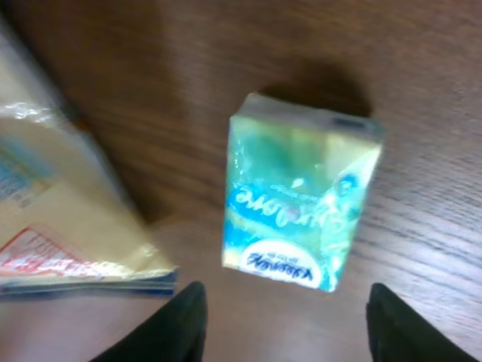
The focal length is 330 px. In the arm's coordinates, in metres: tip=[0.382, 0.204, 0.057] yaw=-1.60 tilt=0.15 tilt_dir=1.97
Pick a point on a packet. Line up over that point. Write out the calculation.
Packet: at (304, 150)
Going straight down, the gripper lands at: (298, 227)
Error right in the picture ~ 0.001 m
Error up in the picture ~ 0.033 m
Picture right, in the arm's axes = (cos(yaw), sin(yaw)) = (cos(-1.60), sin(-1.60)) = (-0.029, -1.000)
Picture up, in the arm's axes = (-sin(yaw), cos(yaw)) = (1.000, -0.029)
Move = error right * picture right + error up * picture up = 0.001 * (-0.029, -1.000) + 0.033 * (1.000, -0.029) = (0.033, -0.002) m
Target = tip + move = (0.382, 0.204) + (0.033, -0.002) = (0.415, 0.202) m
Length of the move = sqrt(0.033**2 + (-0.002)**2) = 0.033 m
Lined up to begin with (within 0.02 m)? 0.033 >= 0.02, so no
